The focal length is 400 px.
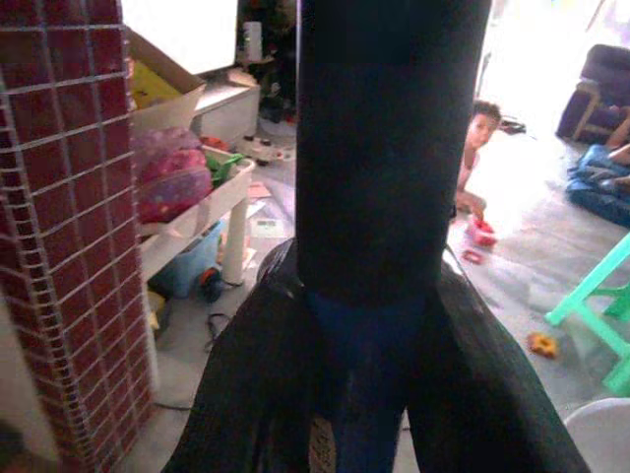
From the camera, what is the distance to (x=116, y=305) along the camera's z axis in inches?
23.59

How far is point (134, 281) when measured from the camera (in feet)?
2.06

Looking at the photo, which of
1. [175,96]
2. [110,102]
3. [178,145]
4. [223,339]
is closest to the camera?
[223,339]

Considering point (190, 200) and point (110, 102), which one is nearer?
point (110, 102)

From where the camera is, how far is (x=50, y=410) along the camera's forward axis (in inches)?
23.37

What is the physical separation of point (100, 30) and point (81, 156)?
0.13 meters

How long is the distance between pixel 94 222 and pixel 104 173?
62mm

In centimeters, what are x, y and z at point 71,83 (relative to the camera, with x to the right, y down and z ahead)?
(-24.6, -15.1, 40.1)

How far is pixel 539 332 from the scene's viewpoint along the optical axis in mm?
1281

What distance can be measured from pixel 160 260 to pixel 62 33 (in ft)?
1.54

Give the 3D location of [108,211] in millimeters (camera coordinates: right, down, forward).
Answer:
(-266, -28, 514)

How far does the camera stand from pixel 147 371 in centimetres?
76.8

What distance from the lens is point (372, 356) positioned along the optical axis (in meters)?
0.07

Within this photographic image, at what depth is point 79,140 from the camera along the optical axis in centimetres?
43.2

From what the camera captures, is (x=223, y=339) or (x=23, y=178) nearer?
(x=223, y=339)

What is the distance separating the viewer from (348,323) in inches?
2.67

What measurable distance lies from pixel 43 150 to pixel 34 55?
0.09 m

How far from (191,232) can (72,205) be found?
0.38m

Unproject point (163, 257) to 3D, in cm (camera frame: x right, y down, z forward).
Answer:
(-29.6, 4.8, 78.0)

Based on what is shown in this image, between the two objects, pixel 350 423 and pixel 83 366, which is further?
pixel 83 366

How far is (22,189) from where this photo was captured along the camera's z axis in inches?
15.17

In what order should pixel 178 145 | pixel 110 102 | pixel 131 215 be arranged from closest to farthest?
pixel 110 102 < pixel 131 215 < pixel 178 145

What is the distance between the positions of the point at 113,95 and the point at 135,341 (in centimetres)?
42.3
